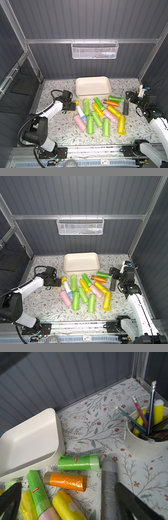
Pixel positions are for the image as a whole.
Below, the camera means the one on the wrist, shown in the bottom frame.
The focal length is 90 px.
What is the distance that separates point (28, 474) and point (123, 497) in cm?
36.5

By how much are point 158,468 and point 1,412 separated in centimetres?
72.7

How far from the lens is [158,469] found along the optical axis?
0.964 feet

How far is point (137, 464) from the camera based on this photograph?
0.31 meters

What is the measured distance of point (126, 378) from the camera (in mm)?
508

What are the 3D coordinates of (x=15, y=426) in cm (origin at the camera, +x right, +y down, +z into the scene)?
(-37.3, -4.7, 45.8)

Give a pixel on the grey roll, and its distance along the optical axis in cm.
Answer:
[109, 482], 27.1 cm

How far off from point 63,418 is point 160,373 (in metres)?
0.43

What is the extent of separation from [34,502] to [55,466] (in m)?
0.13

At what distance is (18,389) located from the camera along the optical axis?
1.348 ft

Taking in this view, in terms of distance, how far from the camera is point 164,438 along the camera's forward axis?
21.3 centimetres

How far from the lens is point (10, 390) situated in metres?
0.40

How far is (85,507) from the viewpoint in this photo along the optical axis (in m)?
0.29

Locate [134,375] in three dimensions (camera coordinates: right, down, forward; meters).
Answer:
(0.238, -0.277, 0.499)

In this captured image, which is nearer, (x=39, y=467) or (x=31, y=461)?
(x=39, y=467)

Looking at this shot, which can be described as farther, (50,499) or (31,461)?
(31,461)

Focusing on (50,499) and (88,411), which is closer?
(50,499)

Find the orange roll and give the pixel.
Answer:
(66, 481)

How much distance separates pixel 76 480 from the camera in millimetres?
289
